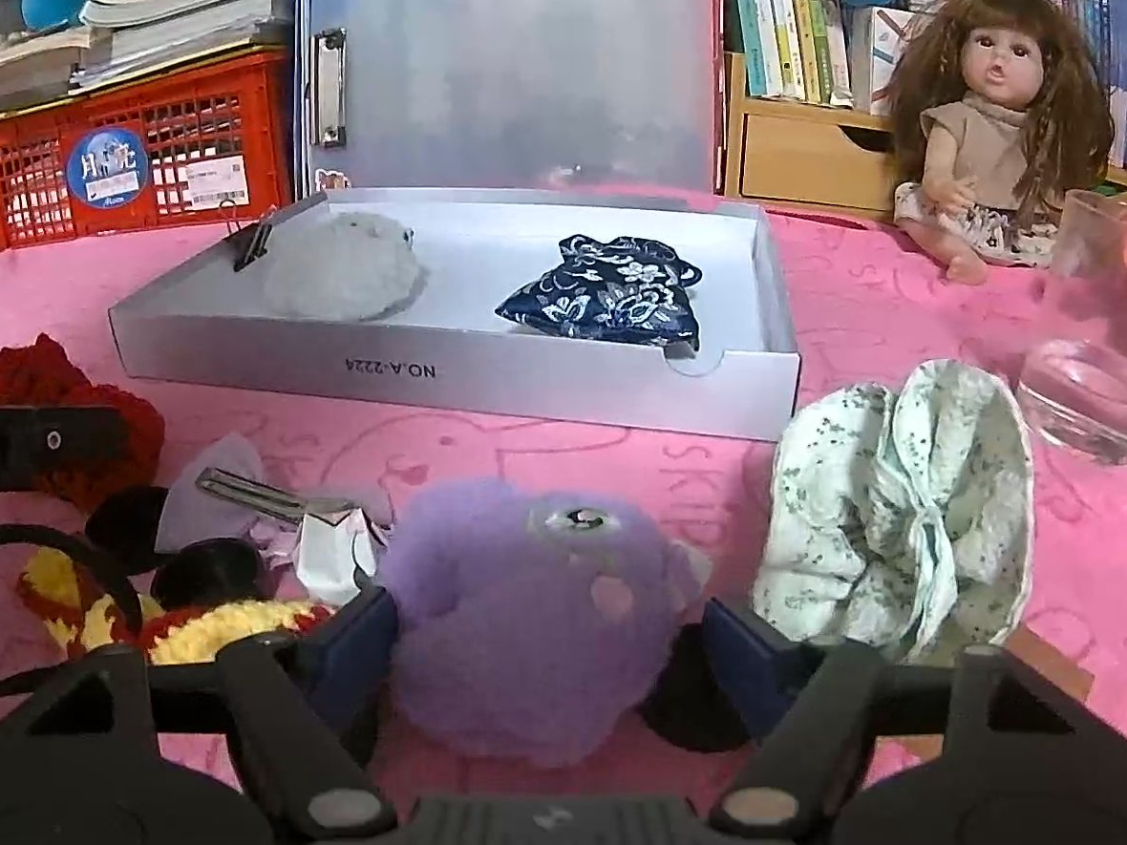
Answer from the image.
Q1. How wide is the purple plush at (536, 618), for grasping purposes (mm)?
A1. From the image, the width of the purple plush at (536, 618) is estimated at 51 millimeters.

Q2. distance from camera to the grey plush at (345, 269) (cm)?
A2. The grey plush at (345, 269) sits 32.3 centimeters from the camera.

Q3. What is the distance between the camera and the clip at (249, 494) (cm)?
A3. From where the picture was taken, the clip at (249, 494) is about 19.4 centimeters away.

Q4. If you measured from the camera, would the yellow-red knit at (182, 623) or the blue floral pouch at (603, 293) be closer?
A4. The yellow-red knit at (182, 623) and the blue floral pouch at (603, 293) differ in depth, and the closer of them is the yellow-red knit.

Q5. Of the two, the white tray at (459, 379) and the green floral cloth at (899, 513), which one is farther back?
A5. As for the white tray at (459, 379) and the green floral cloth at (899, 513), the farther away is the white tray.

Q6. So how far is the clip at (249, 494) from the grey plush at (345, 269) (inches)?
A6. distance from the clip at (249, 494) to the grey plush at (345, 269) is roughly 6.3 inches

